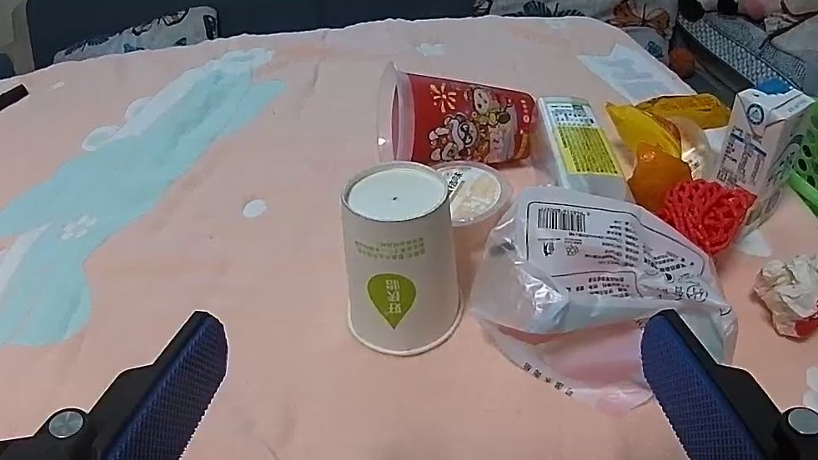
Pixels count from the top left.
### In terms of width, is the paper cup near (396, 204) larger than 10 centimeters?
No

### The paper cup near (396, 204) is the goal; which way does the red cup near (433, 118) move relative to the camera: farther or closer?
Closer

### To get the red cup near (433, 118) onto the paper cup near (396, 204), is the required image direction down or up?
Down

